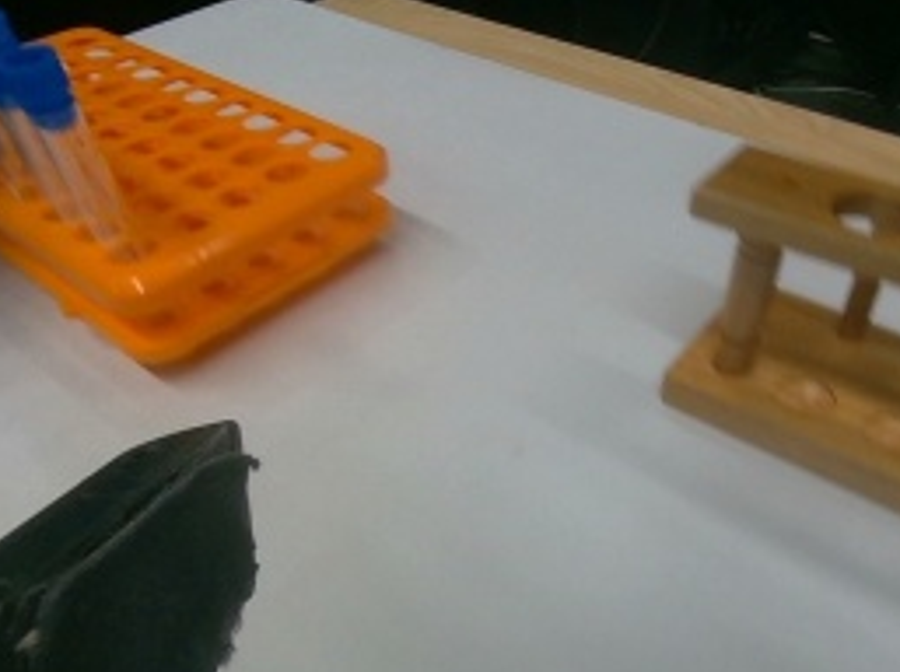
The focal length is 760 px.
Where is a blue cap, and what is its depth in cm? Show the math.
Position in the image: (29, 68)
Edge pixels: (8, 99), (68, 79)
Size in pixels = √((68 − 8)² + (99 − 79)²) = 63 px
Actual size ≈ 1.7 cm
Depth = focal length × actual size ÷ size in pixels = 760 × 1.7 ÷ 63 = 20.5 cm
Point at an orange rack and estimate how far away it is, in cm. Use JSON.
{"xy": [246, 180], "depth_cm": 29.5}
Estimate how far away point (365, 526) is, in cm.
23.7
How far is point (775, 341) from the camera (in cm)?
27.1
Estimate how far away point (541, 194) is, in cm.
37.4
